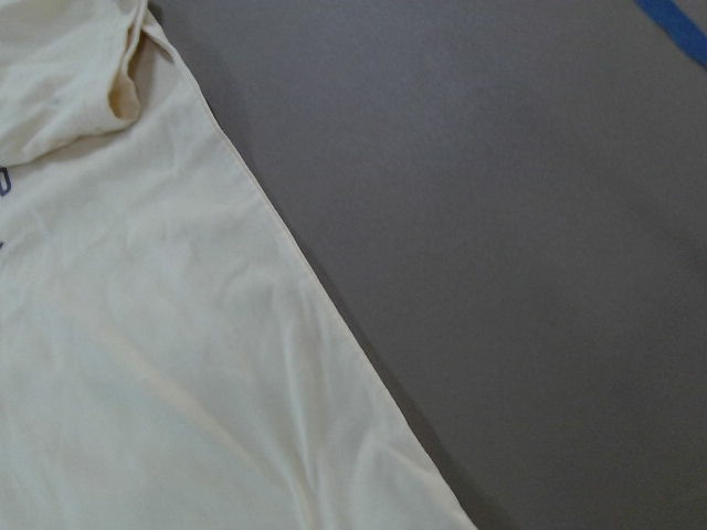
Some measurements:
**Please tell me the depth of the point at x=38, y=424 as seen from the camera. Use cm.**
Its depth is about 23.3 cm.

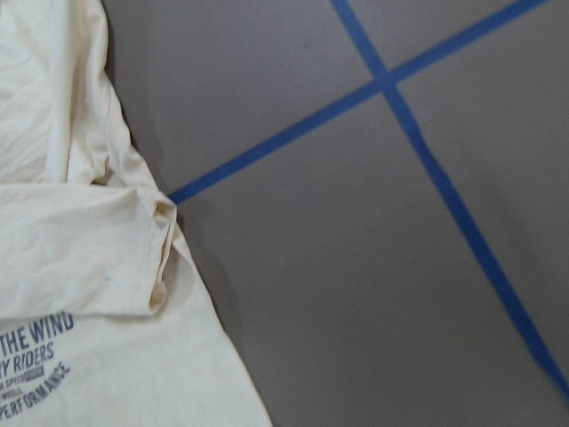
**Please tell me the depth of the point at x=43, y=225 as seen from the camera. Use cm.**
Its depth is about 31.2 cm.

